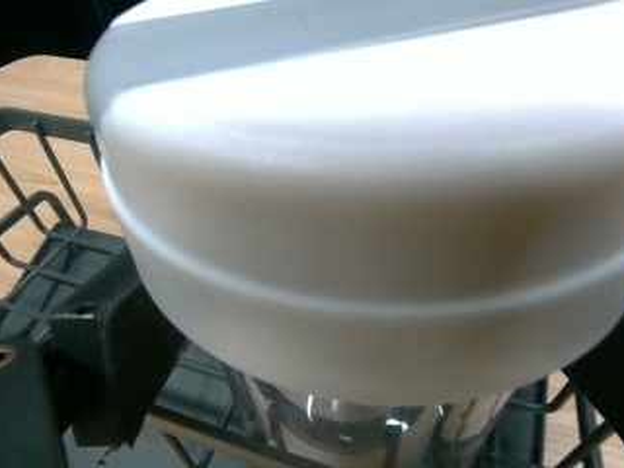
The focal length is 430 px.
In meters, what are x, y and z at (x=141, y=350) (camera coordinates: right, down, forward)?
(-0.029, 0.020, 0.072)

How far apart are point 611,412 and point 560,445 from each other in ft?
0.391

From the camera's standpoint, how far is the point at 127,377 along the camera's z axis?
0.226 ft

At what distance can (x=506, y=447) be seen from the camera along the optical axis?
15.2 cm

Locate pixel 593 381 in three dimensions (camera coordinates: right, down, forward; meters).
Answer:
(0.051, 0.027, 0.075)

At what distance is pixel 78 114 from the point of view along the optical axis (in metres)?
0.389

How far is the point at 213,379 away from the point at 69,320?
0.120m

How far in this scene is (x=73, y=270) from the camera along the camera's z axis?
0.659ft

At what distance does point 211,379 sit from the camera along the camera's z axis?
0.567 ft

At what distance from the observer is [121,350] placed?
6.7 centimetres

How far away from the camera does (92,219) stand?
28.0 centimetres

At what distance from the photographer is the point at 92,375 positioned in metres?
0.065

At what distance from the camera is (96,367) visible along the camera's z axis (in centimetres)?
6.5

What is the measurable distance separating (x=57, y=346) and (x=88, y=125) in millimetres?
125

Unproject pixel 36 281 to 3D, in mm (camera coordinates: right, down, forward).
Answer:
(-129, 22, 198)

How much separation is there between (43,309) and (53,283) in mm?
12
